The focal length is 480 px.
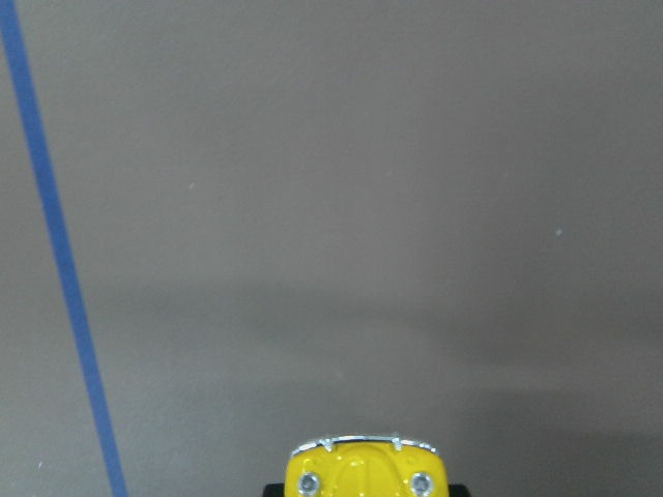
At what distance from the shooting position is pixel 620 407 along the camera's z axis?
0.23 metres

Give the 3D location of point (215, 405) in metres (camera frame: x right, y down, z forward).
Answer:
(-0.064, 0.086, 0.266)

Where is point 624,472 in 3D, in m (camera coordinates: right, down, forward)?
(0.150, 0.114, 0.246)

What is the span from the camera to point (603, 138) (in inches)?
7.66

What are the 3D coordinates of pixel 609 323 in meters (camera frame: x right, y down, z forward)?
(0.128, 0.034, 0.220)

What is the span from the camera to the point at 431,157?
0.21 meters

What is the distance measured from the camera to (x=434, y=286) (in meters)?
0.23

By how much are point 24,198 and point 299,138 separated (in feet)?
0.47

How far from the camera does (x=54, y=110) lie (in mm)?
221

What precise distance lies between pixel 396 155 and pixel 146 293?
0.14m

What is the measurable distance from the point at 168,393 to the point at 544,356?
198mm

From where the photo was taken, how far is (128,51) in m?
0.21

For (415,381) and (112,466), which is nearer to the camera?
(415,381)

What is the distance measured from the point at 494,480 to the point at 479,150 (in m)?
0.18

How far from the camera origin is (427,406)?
0.25 m

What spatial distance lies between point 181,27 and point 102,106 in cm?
5.2

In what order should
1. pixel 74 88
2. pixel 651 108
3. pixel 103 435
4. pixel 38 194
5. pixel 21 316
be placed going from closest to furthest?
pixel 651 108 < pixel 74 88 < pixel 38 194 < pixel 21 316 < pixel 103 435

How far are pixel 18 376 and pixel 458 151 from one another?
0.27 meters

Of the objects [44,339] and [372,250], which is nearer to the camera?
[372,250]

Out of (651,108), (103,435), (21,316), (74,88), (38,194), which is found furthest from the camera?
(103,435)

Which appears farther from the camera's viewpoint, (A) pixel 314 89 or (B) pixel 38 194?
(B) pixel 38 194

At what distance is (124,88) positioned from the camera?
0.698ft

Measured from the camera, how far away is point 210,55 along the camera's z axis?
0.20m
